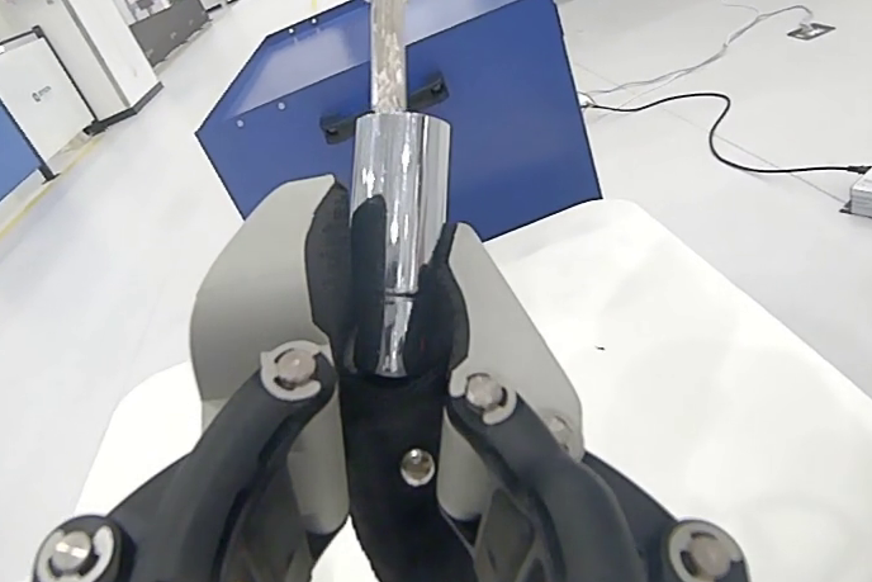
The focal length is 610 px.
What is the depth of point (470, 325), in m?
0.100
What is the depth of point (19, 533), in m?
1.467
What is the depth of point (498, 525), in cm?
8.2
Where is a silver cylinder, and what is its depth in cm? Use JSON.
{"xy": [399, 154], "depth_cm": 11.9}
